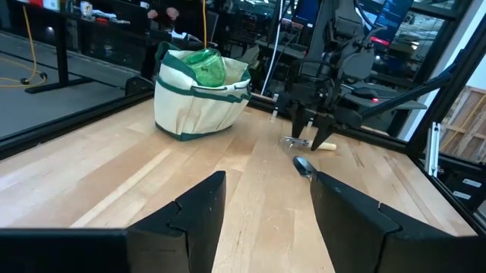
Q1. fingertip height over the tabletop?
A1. 16.9 centimeters

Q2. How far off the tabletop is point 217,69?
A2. 13.4 centimeters

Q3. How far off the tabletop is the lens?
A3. 22.9 centimeters

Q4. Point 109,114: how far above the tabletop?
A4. 0.0 centimeters

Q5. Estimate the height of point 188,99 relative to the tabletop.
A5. 8.6 centimeters

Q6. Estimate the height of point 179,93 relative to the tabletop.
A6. 9.3 centimeters

